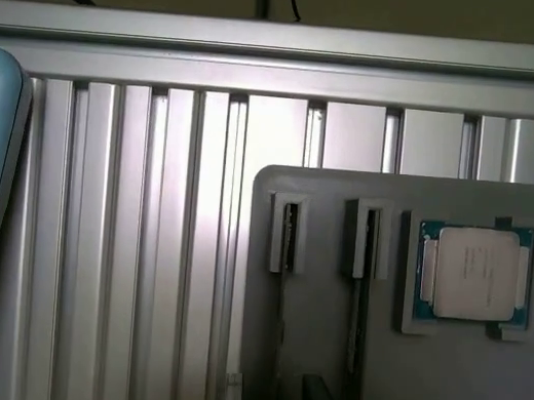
[request] Width across the square processor chip at (x=475, y=273), please. [metres] Answer in JSON.
[reply] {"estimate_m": 0.050}
[request] How far from the square processor chip at (x=475, y=273) is the grey holder at (x=325, y=199), in metres? Answer in JSON.
[reply] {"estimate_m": 0.075}
[request] Compute the depth of the ram at (x=281, y=330) in camera coordinates. [metres] Answer in JSON.
[reply] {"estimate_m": 0.190}
